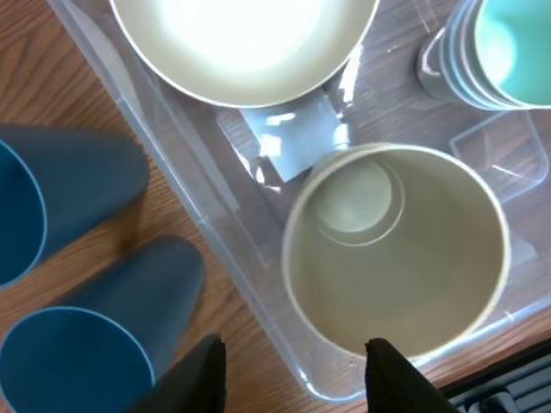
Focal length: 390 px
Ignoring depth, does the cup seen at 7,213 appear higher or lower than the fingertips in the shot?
higher
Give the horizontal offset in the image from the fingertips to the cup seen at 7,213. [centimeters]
left 20 cm
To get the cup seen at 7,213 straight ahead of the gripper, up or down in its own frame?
down
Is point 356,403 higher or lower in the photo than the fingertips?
lower
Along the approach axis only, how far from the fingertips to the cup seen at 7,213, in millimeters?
170 mm
